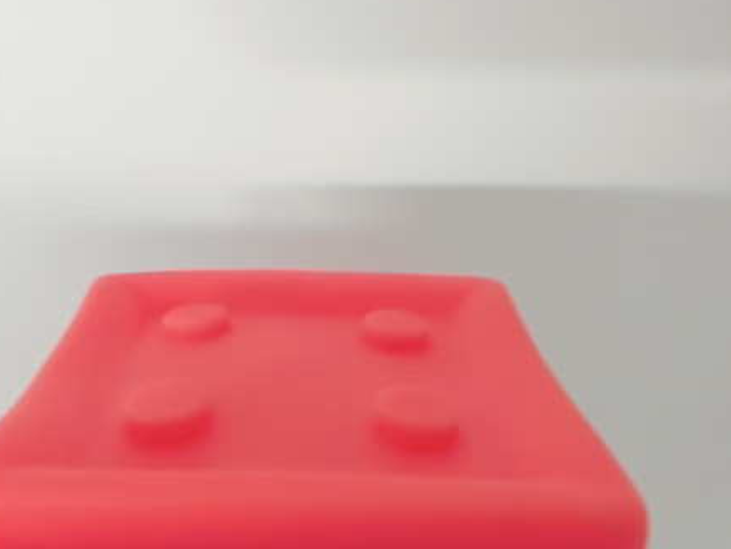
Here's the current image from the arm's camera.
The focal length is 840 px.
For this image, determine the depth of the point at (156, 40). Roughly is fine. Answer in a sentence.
The point at (156, 40) appears at a camera distance of 158 mm.
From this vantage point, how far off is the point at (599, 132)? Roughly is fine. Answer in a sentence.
The camera is separated from the point at (599, 132) by 168 mm.
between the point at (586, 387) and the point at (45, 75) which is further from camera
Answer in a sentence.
Of the point at (586, 387) and the point at (45, 75), the one with the larger depth is the point at (586, 387).
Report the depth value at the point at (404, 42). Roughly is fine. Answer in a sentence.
The camera depth at the point at (404, 42) is 161 mm.
